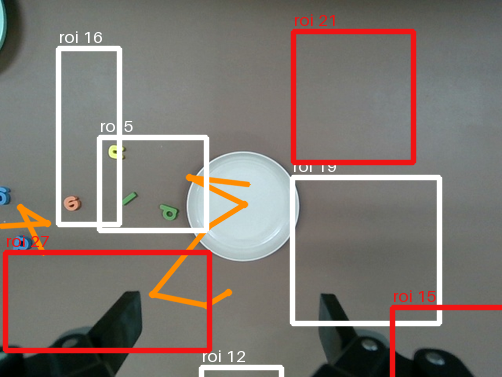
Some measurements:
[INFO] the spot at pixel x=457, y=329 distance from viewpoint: 60.6 centimetres
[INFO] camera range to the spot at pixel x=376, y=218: 56.9 centimetres
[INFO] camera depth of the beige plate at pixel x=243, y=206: 55.8 centimetres
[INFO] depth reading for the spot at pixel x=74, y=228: 56.4 centimetres
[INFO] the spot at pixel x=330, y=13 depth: 51.1 centimetres
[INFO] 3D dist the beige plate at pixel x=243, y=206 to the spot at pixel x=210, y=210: 5.9 centimetres
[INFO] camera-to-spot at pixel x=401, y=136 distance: 54.5 centimetres
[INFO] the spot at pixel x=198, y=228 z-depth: 55.1 centimetres
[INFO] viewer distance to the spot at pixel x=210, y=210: 55.6 centimetres
